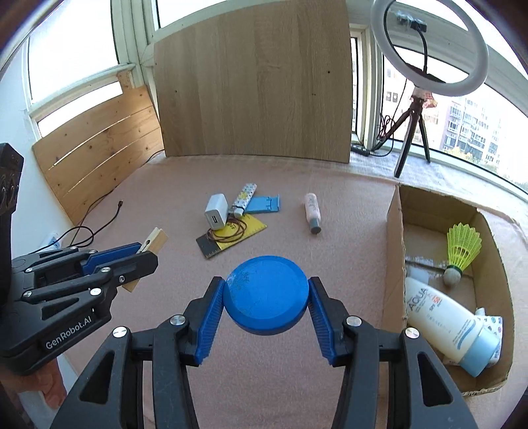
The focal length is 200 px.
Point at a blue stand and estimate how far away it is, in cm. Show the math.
Pixel: (264, 203)
Endpoints: (246, 205), (280, 203)
Size in the image = √((280 − 246)² + (205 − 203)²) = 34 px
Real size ≈ 5.4 cm
Distance = focal length × real size ÷ size in the image = 200 × 5.4 ÷ 34 = 31.8 cm
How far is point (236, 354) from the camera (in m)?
0.17
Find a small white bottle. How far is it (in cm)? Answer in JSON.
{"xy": [312, 213], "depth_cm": 28.5}
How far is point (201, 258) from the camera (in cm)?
27.1
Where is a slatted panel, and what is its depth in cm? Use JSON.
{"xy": [99, 158], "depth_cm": 42.5}
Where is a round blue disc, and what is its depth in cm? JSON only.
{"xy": [265, 295], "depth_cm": 10.3}
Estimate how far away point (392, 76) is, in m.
0.34
